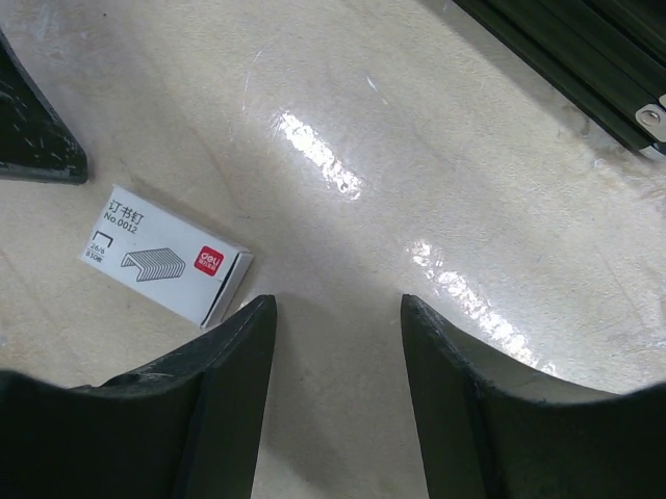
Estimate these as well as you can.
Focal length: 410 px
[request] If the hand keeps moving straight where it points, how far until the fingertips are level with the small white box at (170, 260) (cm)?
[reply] Estimated 0.8 cm.
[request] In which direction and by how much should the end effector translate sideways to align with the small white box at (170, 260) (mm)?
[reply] Maybe 58 mm left.
